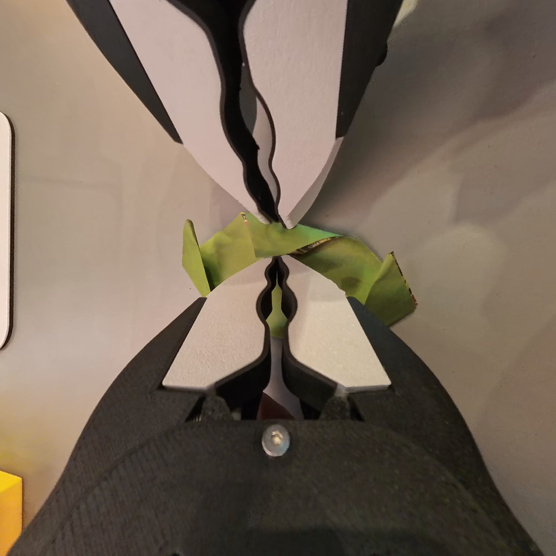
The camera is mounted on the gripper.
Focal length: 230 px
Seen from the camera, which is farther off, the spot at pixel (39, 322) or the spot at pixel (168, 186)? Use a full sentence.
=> Comparing the spot at pixel (168, 186) and the spot at pixel (39, 322), the more distant object is the spot at pixel (39, 322).
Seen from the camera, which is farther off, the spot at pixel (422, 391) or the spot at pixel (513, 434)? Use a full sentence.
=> Comparing the spot at pixel (513, 434) and the spot at pixel (422, 391), the more distant object is the spot at pixel (513, 434).
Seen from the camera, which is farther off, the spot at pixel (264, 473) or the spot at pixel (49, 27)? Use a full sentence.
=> Comparing the spot at pixel (49, 27) and the spot at pixel (264, 473), the more distant object is the spot at pixel (49, 27).
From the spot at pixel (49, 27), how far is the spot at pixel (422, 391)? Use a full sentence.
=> The spot at pixel (422, 391) lies at a distance from the spot at pixel (49, 27) of about 374 mm.
